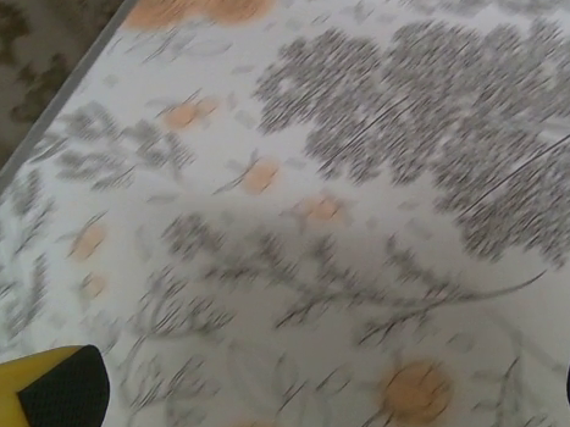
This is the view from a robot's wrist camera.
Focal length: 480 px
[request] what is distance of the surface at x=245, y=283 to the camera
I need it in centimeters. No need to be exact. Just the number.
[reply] 17
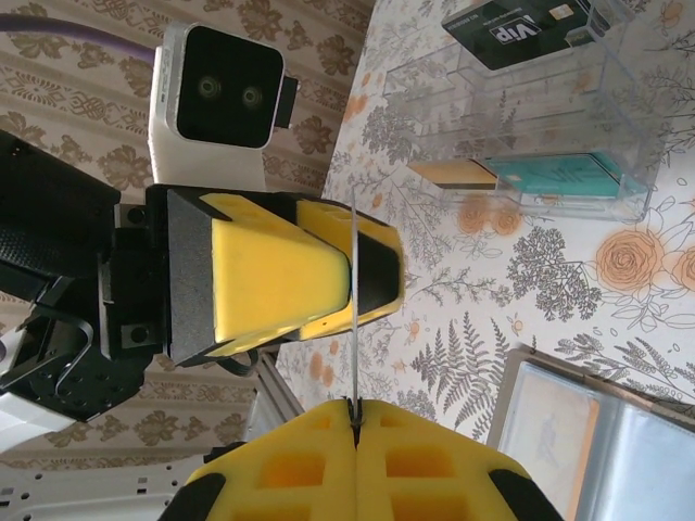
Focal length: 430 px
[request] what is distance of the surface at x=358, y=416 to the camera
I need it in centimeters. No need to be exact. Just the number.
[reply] 8
